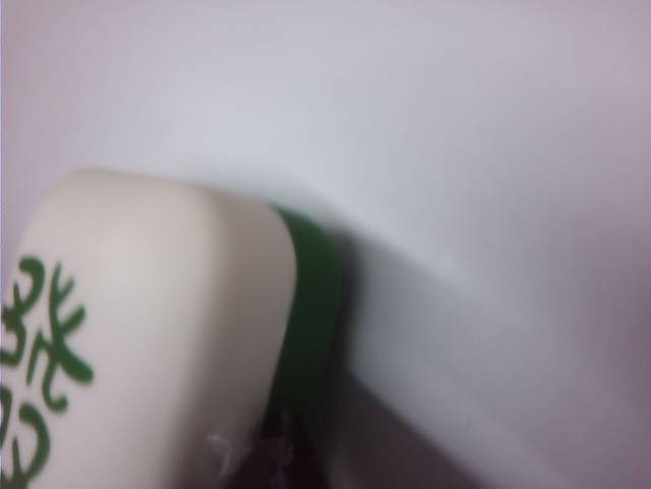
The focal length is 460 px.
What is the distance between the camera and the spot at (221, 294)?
10.5 centimetres.

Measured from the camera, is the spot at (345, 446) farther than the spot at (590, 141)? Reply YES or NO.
YES.

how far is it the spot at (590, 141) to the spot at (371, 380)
8.3 centimetres.

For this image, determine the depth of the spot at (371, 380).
13.2 centimetres.

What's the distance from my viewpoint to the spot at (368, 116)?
15.0 centimetres.

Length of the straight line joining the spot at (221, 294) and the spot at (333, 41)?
10.6 centimetres.

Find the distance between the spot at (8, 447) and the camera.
11.4 centimetres.

